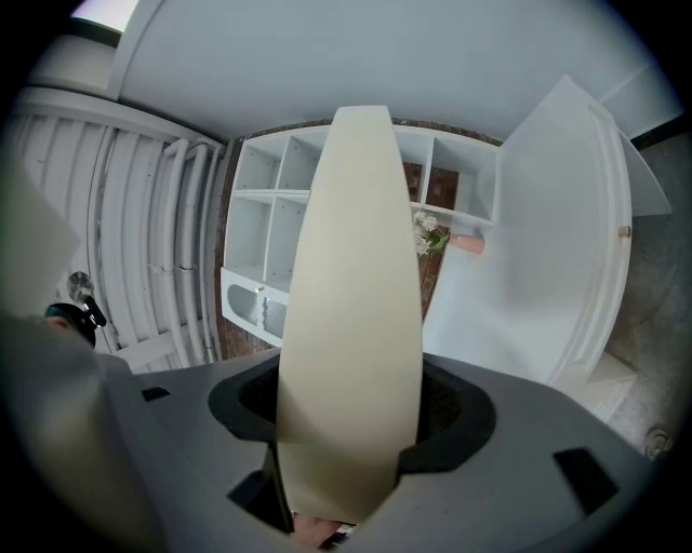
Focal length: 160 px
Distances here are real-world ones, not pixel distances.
- est. distance the spot at pixel (244, 296) to the spot at pixel (303, 238): 86.5 centimetres.
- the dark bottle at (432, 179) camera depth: Not found.
- pale yellow-green board position in the image: (351, 313)
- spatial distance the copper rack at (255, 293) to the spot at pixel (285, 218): Copper rack not visible.
- the spot at pixel (281, 366) z distance from camera: 5.0 centimetres.
